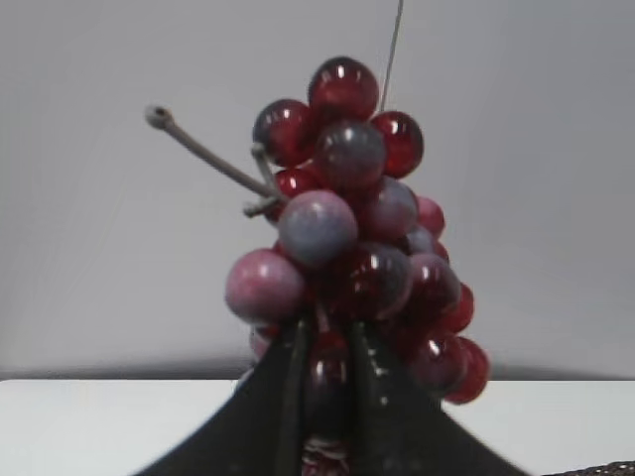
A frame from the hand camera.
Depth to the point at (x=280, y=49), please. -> roughly 42.7 centimetres
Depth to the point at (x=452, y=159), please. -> roughly 47.9 centimetres
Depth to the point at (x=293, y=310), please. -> roughly 10.6 centimetres
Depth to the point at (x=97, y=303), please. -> roughly 56.0 centimetres
